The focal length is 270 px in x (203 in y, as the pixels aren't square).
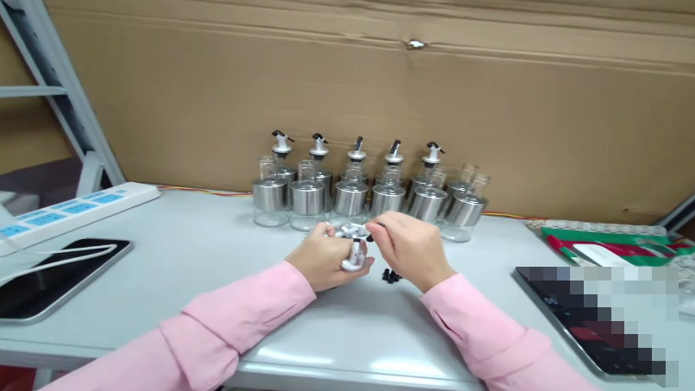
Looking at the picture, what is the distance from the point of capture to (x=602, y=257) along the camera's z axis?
0.429 metres

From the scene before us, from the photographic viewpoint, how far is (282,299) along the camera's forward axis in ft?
0.859

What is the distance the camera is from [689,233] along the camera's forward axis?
552 millimetres

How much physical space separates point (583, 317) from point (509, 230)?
23.1 cm

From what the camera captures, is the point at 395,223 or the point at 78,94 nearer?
the point at 395,223

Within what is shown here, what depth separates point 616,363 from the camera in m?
0.257

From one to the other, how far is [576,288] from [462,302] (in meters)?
0.186

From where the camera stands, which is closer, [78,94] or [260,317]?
[260,317]

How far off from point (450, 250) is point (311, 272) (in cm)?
26.7

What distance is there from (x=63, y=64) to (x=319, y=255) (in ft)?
1.804

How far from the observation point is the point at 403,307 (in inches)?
12.16

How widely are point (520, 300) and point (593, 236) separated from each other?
0.957 feet

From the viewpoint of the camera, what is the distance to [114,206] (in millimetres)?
453

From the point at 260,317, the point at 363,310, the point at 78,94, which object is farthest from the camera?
the point at 78,94

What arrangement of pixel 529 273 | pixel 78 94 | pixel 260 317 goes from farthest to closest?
1. pixel 78 94
2. pixel 529 273
3. pixel 260 317

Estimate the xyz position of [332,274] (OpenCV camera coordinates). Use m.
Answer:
(-0.015, 0.112, 0.285)

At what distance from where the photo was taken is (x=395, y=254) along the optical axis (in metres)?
0.263

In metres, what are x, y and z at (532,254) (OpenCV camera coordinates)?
(0.300, 0.128, 0.430)

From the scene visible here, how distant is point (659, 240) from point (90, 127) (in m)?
1.083

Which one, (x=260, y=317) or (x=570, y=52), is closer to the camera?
(x=260, y=317)

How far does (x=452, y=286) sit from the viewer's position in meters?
0.264

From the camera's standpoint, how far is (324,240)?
0.973 ft

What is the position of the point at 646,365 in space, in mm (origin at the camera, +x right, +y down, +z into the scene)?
(300, 225, 257)
